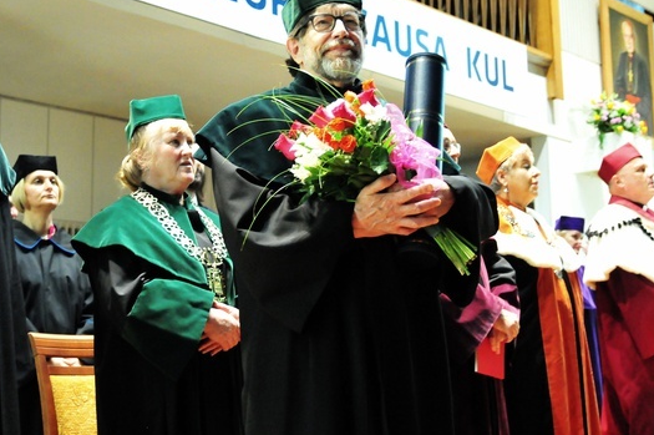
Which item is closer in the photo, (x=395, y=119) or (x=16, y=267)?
(x=395, y=119)

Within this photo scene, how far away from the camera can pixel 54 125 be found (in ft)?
22.7

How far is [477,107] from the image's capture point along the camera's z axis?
747cm

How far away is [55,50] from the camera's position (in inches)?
227

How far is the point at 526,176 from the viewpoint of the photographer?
4400mm

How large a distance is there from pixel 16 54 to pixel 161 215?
310 cm

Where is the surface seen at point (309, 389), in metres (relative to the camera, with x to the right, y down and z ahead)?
(-0.04, 0.34, 1.93)

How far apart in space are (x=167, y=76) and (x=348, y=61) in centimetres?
427

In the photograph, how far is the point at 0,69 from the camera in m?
6.05

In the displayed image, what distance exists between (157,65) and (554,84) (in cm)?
403

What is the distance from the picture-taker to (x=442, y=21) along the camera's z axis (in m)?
7.19

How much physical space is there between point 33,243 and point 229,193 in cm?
276

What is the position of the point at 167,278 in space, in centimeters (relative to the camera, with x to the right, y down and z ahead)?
(-50, 19, 301)

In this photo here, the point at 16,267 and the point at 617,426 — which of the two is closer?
the point at 16,267

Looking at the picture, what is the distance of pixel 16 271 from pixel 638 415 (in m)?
3.09

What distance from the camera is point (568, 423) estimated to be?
4049 mm

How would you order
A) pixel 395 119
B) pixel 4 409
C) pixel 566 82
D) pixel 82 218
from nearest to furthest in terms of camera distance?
pixel 395 119 < pixel 4 409 < pixel 82 218 < pixel 566 82

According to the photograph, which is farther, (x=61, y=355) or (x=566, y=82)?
(x=566, y=82)

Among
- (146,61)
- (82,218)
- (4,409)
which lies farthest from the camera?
(82,218)

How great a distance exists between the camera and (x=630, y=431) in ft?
15.3

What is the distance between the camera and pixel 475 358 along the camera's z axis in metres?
3.48

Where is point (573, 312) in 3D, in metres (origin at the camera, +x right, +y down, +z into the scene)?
(1.10, 0.42, 4.39)

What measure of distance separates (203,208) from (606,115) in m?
6.23
